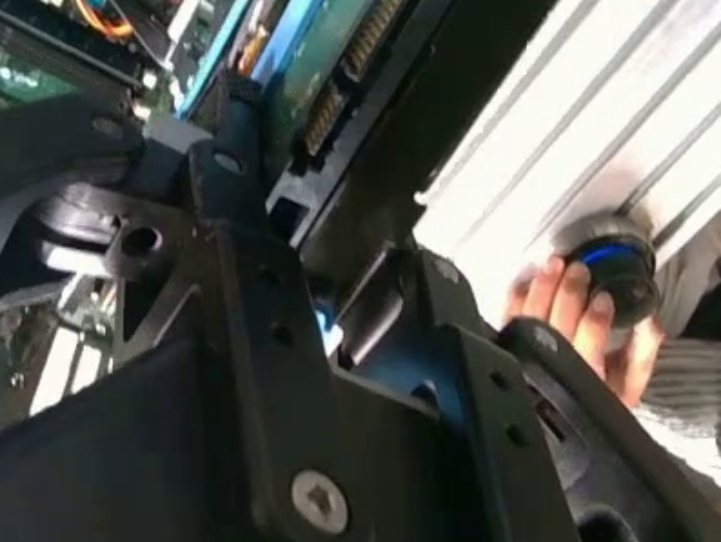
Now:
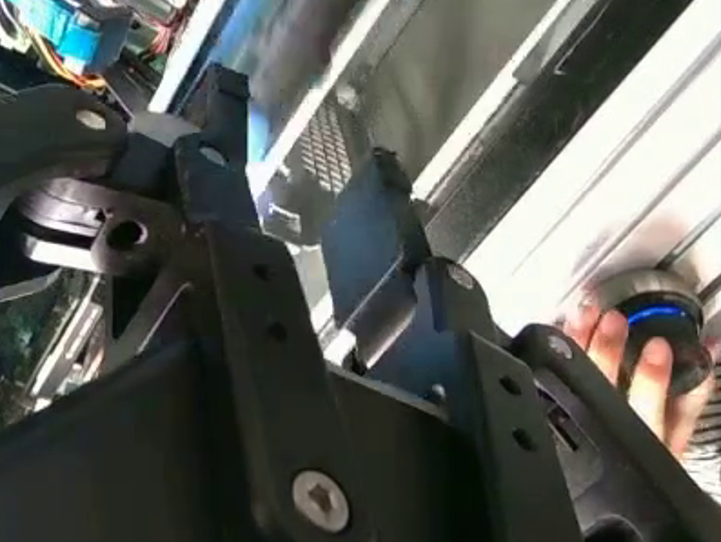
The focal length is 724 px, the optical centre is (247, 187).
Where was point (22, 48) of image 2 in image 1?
[57, 0]
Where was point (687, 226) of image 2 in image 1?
[642, 174]
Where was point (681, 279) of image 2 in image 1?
[637, 224]
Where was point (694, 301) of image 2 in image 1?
[648, 244]
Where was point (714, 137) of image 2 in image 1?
[662, 93]
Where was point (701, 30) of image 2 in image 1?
out of view
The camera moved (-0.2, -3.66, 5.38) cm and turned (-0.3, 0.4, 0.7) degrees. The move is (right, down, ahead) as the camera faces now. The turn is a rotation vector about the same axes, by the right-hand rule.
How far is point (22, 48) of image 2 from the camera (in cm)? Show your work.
Same point in image 1: (57, 0)
Lens distortion: small
With the camera's turn undone = (57, 0) rotated by (0.3, -0.4, -0.7) degrees = (49, -2)
Parallax in y = -2 − 48 = -50 px
Pixels from centre = -2 − 187 = -189 px
Depth = (focal length × move down − pixels from centre × move ahead) ÷ parallax = (724 × (-3.66) − (-189) × 5.38) ÷ (-50) = (-2649.84 − (-1016.82)) ÷ (-50) = -1633.02 ÷ (-50) = 32.7 cm
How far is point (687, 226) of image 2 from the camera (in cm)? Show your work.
Same point in image 1: (642, 174)
Lens distortion: small
With the camera's turn undone = (642, 174) rotated by (0.3, -0.4, -0.7) degrees = (635, 165)
Parallax in y = 165 − 226 = -61 px
Pixels from centre = 165 − 187 = -22 px
Depth = (focal length × move down − pixels from centre × move ahead) ÷ parallax = (724 × (-3.66) − (-22) × 5.38) ÷ (-61) = (-2649.84 − (-118.36)) ÷ (-61) = -2531.48 ÷ (-61) = 41.5 cm
